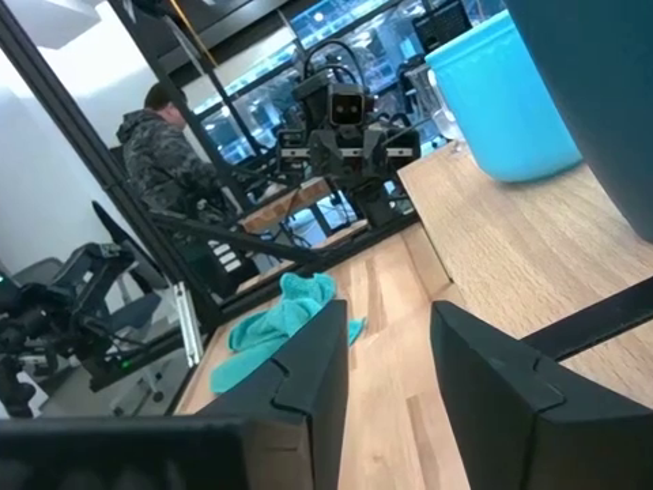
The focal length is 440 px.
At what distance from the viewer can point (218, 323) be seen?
2.706ft

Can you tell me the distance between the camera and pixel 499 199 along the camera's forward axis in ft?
0.835

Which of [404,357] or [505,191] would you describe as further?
[404,357]

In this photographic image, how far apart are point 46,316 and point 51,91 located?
1.153 feet

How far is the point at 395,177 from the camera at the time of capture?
59.5cm

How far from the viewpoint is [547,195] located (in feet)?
0.741

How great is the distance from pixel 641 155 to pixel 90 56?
421.7 centimetres

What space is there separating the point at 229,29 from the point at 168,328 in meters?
4.027

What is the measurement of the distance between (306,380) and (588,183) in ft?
0.679

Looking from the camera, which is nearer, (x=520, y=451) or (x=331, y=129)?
(x=520, y=451)

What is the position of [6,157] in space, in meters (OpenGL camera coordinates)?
(-2.471, 0.679, -3.581)

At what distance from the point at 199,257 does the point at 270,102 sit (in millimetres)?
3823

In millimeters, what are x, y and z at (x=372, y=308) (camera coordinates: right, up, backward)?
(59, -81, -565)

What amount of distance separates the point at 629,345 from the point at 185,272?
746mm

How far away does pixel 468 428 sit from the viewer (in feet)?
0.275

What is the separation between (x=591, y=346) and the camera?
0.409 feet

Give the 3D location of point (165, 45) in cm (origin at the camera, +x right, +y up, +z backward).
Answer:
(-121.7, 151.3, -343.2)

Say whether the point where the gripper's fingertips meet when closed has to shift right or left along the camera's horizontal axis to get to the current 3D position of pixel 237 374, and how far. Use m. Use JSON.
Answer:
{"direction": "left", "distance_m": 0.132}

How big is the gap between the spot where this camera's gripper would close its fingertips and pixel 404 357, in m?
0.346

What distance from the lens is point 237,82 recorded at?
4373 mm

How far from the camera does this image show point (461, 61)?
244mm

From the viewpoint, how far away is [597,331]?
126 mm

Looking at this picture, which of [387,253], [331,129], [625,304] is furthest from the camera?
[387,253]

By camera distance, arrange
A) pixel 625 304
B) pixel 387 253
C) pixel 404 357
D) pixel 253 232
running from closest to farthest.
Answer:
1. pixel 625 304
2. pixel 404 357
3. pixel 387 253
4. pixel 253 232

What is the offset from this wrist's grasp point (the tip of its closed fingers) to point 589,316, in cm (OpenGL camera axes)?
(6.4, -0.4, -2.4)

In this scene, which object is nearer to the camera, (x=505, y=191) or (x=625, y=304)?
(x=625, y=304)

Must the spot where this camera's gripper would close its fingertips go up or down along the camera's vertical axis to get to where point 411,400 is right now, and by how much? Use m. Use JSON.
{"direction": "down", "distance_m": 0.115}
